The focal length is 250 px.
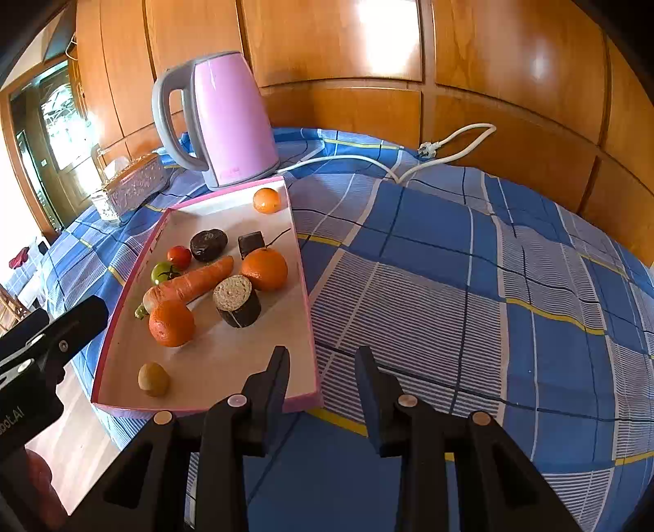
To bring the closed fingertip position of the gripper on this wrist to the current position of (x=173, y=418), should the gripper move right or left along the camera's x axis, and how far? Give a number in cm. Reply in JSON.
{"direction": "left", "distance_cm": 5.0}

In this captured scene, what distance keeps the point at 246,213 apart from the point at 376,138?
12.02 inches

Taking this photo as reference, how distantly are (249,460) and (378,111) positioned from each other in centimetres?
53.5

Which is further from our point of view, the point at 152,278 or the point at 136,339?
the point at 152,278

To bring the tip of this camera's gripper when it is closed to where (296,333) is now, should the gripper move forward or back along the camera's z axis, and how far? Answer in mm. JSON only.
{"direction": "forward", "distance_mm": 57}

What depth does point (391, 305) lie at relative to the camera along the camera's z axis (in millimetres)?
205

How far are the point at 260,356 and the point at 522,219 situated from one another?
0.39 meters

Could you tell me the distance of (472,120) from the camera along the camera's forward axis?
31.8 cm

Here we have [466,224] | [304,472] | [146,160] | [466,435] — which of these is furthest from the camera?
[146,160]

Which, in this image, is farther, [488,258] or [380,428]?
[488,258]

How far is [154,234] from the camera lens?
0.28m

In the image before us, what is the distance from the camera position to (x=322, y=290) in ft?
0.71

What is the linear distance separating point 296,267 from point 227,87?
0.973ft

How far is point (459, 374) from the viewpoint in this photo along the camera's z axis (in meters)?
0.15

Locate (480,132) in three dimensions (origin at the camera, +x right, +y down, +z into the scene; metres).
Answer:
(0.288, -0.278, 0.325)

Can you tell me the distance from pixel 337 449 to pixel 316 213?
9.87 inches

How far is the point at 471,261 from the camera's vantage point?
0.763 feet

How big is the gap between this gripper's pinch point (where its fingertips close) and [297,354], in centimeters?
5.0

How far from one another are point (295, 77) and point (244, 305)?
48.9 centimetres

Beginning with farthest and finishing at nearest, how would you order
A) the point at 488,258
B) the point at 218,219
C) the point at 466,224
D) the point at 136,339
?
the point at 218,219, the point at 466,224, the point at 488,258, the point at 136,339

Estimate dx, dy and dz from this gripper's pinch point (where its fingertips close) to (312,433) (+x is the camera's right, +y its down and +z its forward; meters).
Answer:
(-0.007, 0.056, 0.009)

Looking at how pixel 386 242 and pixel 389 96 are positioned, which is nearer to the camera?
pixel 386 242

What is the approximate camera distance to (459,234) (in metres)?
0.26

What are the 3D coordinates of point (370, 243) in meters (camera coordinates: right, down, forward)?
(0.052, -0.045, 0.260)

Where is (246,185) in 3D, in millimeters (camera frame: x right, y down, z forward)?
(-105, -140, 320)

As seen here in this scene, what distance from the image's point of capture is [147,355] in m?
0.18

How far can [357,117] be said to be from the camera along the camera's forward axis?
411mm
